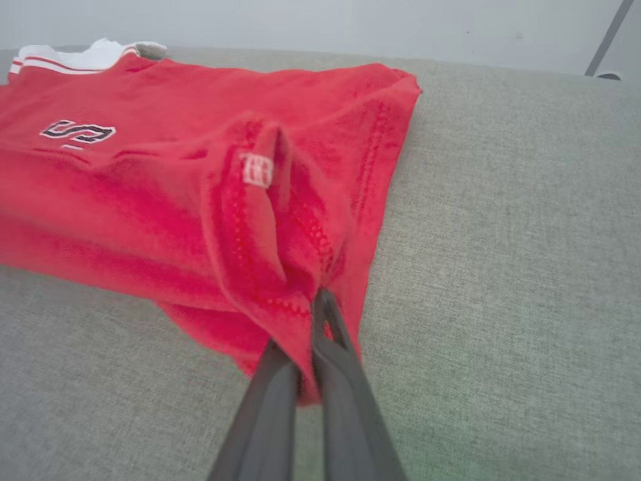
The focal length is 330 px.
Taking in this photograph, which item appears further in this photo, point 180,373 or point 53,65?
point 53,65

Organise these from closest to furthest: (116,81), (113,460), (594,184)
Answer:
(113,460), (594,184), (116,81)

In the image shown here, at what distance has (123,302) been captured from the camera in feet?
0.552

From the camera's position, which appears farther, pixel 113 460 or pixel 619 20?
pixel 619 20

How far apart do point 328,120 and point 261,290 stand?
0.460ft

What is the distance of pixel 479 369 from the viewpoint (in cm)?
14.3

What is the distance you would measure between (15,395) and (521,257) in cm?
26.1

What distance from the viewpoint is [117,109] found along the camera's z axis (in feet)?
0.828

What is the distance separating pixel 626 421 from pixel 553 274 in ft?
0.215

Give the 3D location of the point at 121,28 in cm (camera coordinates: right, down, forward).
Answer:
(-37.9, -40.4, 59.4)

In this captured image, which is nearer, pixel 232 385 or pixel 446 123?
pixel 232 385

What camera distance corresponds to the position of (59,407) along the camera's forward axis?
145mm

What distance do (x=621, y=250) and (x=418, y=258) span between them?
10.4 centimetres

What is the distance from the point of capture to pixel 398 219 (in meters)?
0.188

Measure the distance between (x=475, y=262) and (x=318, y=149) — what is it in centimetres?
10.2

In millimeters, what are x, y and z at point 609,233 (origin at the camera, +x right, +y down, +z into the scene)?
(154, -4, 177)

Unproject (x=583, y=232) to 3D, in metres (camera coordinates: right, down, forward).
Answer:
(0.140, -0.004, 0.178)

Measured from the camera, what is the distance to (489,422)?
0.432ft

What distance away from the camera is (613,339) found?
0.146 metres

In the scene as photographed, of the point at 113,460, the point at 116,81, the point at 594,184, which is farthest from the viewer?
the point at 116,81

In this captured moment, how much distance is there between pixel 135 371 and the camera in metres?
0.150

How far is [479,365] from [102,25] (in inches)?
32.09

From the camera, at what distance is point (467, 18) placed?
0.446 metres
